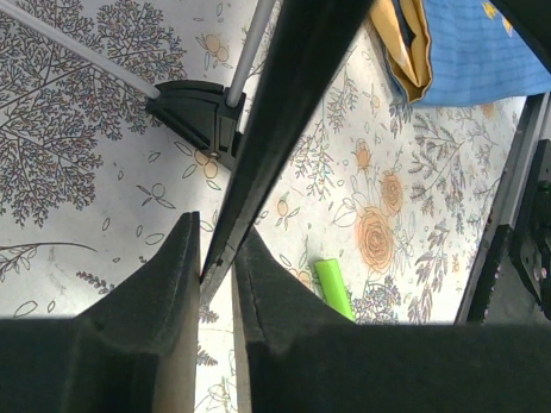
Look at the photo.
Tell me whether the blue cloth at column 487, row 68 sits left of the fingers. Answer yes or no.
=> no
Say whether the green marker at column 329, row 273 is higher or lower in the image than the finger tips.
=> In the image, the green marker at column 329, row 273 appears lower than the finger tips.
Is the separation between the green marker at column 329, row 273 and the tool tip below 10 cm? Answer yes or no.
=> no
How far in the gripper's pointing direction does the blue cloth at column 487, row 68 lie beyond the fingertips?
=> Looks like 0.306 m.
